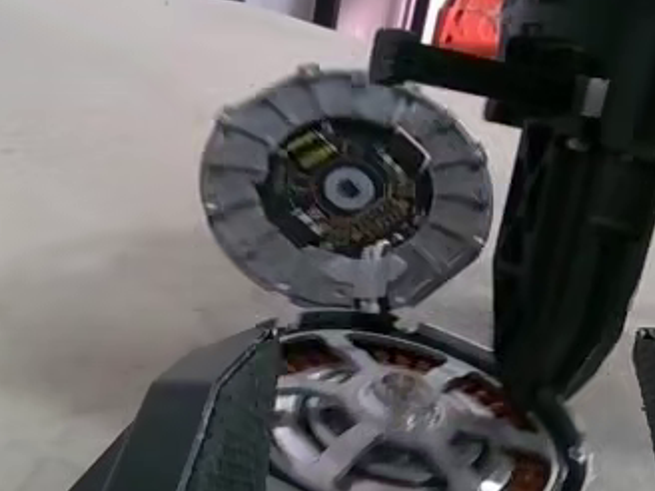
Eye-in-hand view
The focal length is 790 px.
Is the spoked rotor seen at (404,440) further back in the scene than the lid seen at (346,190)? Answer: No
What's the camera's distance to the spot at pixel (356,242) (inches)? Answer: About 8.5 in
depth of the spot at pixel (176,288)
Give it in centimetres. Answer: About 26.8 cm
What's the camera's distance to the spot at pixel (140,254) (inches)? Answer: About 11.2 in
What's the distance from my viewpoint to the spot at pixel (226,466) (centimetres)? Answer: About 7.6 cm
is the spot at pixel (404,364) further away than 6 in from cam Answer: Yes
